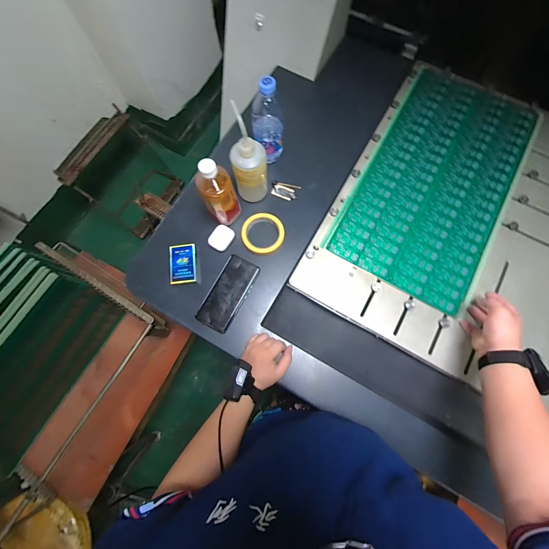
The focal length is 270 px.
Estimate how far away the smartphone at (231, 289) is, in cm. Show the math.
Opposite edges: (247, 260), (208, 326)
Real span across the line of sight: about 17.1 cm
Apparent span = sqrt((247 - 208)^2 + (326 - 260)^2) = 77 px
Depth = focal length * real span / apparent span = 270 * 17.1 / 77 = 60.0 cm
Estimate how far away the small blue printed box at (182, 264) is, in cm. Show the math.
Opposite edges: (182, 244), (182, 284)
Real span across the line of sight: about 9.0 cm
Apparent span = 284 - 244 = 40 px
Depth = focal length * real span / apparent span = 270 * 9.0 / 40 = 60.8 cm
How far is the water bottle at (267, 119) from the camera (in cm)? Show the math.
Opposite edges: (260, 79), (273, 163)
Real span across the line of sight: about 19.1 cm
Apparent span = sqrt((273 - 260)^2 + (163 - 79)^2) = 85 px
Depth = focal length * real span / apparent span = 270 * 19.1 / 85 = 60.7 cm
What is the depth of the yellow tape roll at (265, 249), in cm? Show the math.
Opposite edges: (240, 234), (284, 234)
Real span across the line of sight: about 10.3 cm
Apparent span = 284 - 240 = 44 px
Depth = focal length * real span / apparent span = 270 * 10.3 / 44 = 63.2 cm
